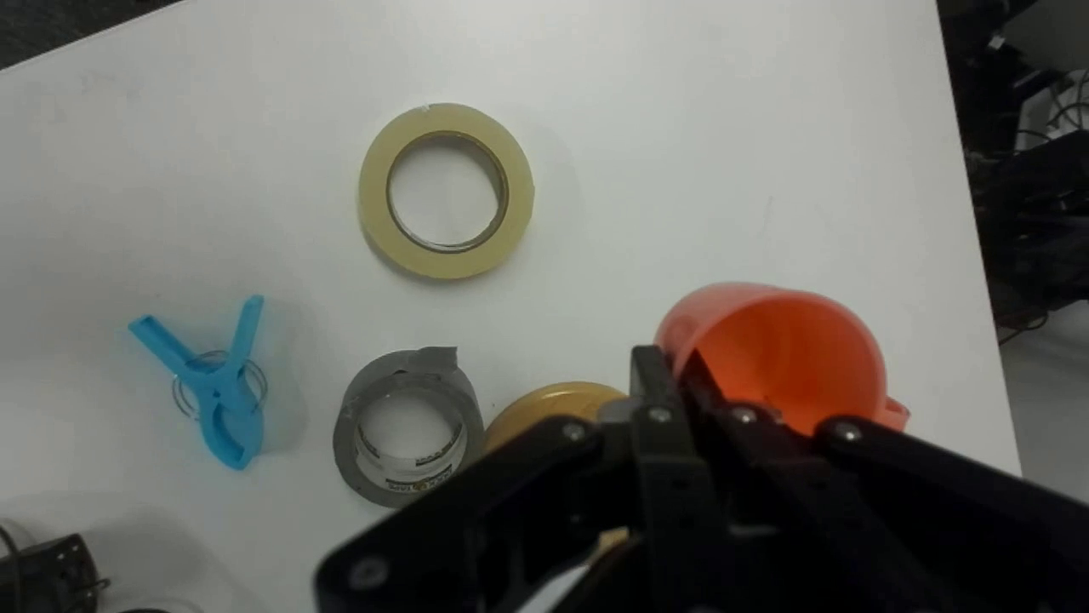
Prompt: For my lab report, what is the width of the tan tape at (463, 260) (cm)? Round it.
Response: 12 cm

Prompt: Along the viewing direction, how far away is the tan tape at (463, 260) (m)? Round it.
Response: 0.44 m

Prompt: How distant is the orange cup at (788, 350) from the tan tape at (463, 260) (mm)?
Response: 285 mm

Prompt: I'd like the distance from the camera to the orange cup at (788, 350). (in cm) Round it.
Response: 19 cm

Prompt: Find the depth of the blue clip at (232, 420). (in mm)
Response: 439 mm

